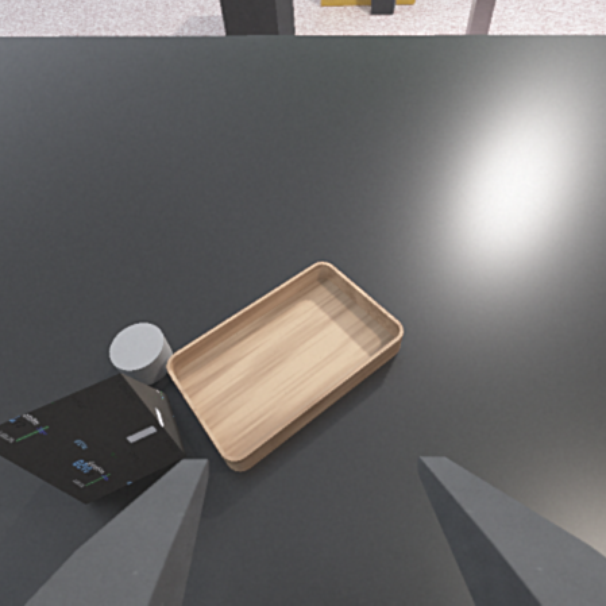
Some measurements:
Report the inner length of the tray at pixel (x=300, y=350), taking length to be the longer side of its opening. 0.135 m
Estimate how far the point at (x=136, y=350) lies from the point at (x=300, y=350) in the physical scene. 0.110 m
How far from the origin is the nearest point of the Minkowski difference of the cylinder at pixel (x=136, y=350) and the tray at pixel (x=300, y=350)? 0.007 m
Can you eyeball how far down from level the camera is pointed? 53°
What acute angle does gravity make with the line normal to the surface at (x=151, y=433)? 90°
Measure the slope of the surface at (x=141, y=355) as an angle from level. 0°
